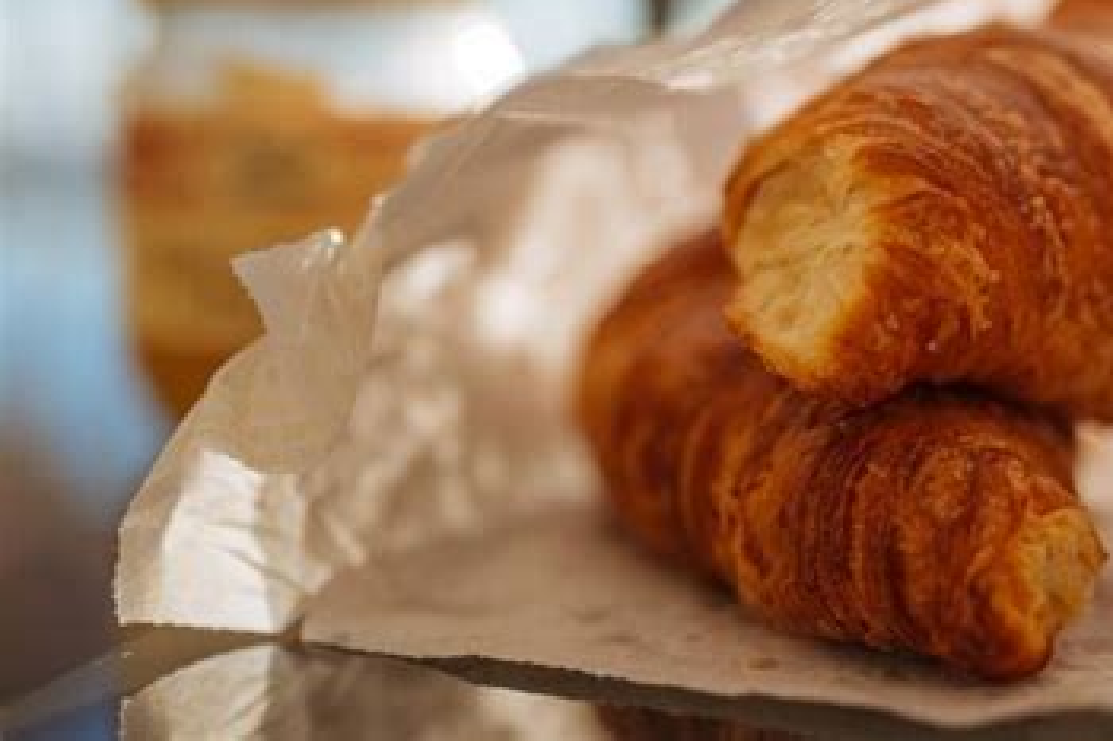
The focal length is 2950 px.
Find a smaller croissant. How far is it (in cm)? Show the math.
Location: (834, 484)
Edges: (586, 364), (1082, 605)
Apparent size = √((1082 − 586)² + (605 − 364)²) = 551 px
Actual size ≈ 8.5 cm
Depth = focal length × actual size ÷ apparent size = 2950 × 8.5 ÷ 551 = 45.5 cm
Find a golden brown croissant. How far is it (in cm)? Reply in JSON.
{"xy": [1079, 236], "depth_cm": 47.6}
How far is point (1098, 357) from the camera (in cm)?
48.4
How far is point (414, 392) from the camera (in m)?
0.543
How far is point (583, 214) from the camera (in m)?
0.576
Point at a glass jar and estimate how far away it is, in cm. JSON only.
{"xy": [275, 122], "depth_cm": 61.0}
